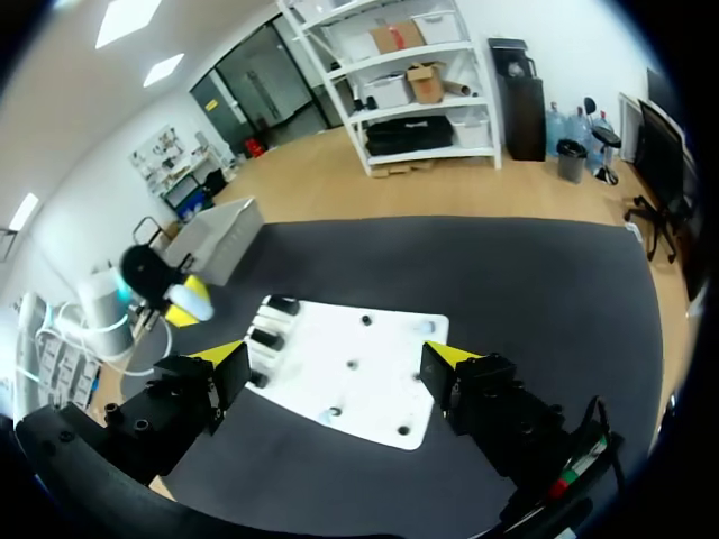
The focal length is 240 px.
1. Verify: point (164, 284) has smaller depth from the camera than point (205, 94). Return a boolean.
True
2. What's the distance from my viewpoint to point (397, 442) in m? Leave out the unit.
0.19
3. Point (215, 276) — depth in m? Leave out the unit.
0.47
